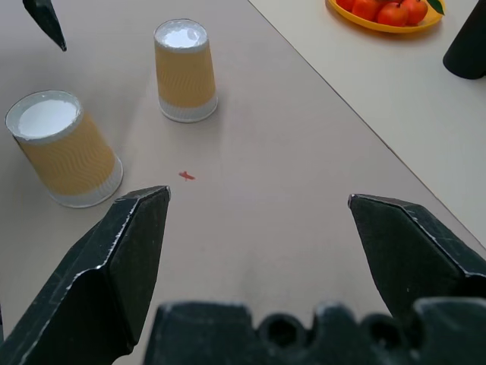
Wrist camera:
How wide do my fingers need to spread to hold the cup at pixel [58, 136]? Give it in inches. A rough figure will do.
Best guess: 2 inches.
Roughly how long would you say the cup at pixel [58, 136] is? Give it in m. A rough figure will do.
0.10 metres end to end.
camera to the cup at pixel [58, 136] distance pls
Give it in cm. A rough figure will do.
It's about 22 centimetres away.
